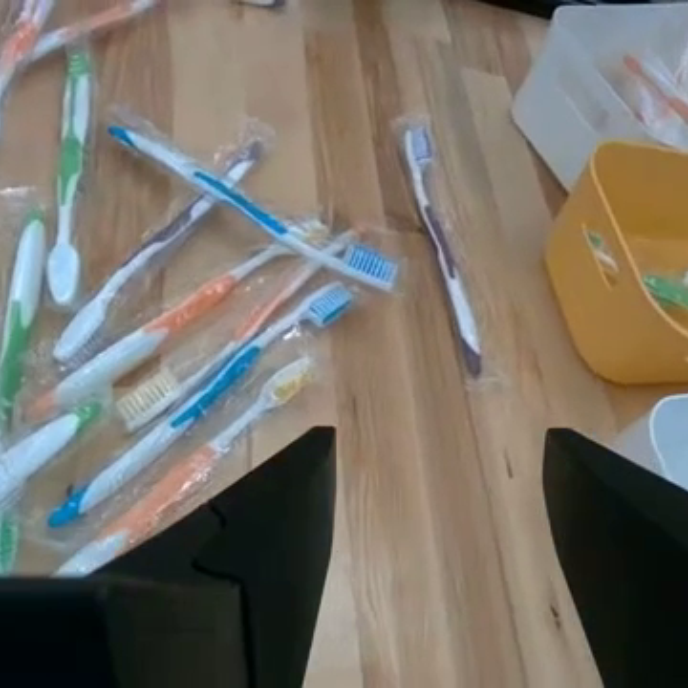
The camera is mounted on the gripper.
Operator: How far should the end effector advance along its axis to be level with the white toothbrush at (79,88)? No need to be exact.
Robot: 0.29 meters.
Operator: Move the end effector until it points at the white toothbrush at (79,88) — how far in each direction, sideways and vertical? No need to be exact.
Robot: Left by 0.19 meters, up by 0.07 meters.
